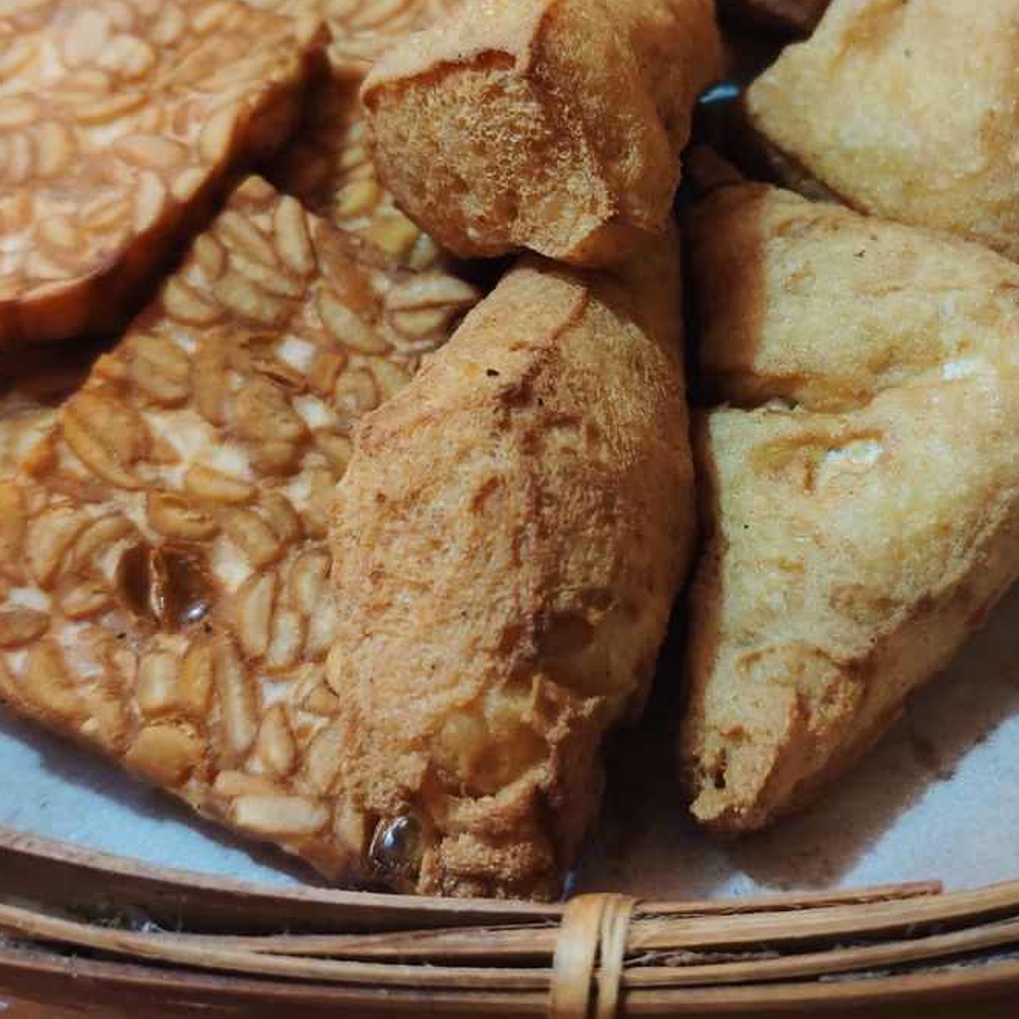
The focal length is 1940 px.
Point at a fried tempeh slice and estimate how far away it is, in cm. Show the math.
Position in the image: (197, 527)
Opposite edges: (114, 758), (304, 213)
Span in the image = sqrt((304 - 114)**2 + (758 - 213)**2) = 577 px
Physical span ~ 5.3 cm
Distance from the camera = focal length * physical span / span in the image = 1940 * 5.3 / 577 = 17.8 cm
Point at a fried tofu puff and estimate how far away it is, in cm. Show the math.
Position in the image: (865, 479)
Opposite edges: (753, 828), (942, 237)
Span in the image = sqrt((942 - 753)**2 + (828 - 237)**2) = 620 px
Physical span ~ 5.5 cm
Distance from the camera = focal length * physical span / span in the image = 1940 * 5.5 / 620 = 17.2 cm
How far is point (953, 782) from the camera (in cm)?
17.5
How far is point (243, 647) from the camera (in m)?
0.176
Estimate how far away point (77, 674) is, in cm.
17.5
